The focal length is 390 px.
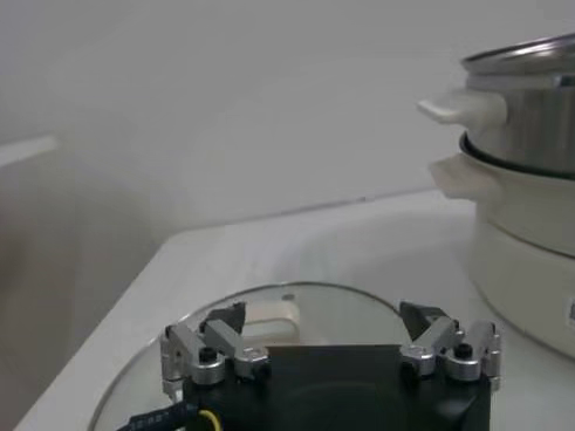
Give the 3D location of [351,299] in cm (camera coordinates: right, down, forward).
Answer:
(6.8, 8.8, 40.2)

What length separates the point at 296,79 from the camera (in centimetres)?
61.2

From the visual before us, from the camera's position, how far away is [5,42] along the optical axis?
0.621 m

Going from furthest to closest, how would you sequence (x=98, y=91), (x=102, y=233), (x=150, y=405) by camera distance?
(x=102, y=233)
(x=98, y=91)
(x=150, y=405)

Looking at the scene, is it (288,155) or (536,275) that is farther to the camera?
(288,155)

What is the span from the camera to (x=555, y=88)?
226 mm

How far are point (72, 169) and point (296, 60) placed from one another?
0.436 m

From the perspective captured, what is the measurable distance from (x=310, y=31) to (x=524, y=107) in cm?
41.4

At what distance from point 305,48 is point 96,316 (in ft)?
2.200

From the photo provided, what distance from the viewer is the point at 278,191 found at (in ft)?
2.249

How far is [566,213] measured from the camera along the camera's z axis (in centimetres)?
23.9

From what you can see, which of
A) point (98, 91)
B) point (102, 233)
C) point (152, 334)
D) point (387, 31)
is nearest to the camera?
point (152, 334)

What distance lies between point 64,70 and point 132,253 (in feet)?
1.095

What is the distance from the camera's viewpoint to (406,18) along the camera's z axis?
0.568 metres

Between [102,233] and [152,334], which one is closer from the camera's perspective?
[152,334]

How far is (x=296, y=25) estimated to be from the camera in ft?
1.911

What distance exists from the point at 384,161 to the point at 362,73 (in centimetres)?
14.7

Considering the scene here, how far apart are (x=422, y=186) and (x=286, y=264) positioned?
0.298 m

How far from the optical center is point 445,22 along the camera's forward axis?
0.567 meters

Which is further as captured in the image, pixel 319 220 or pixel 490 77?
pixel 319 220

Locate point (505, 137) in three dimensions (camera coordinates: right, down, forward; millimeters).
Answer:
(154, -55, 268)

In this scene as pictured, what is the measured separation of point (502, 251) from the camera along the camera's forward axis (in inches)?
11.86

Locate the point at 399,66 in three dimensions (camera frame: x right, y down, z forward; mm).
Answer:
(174, -230, 594)
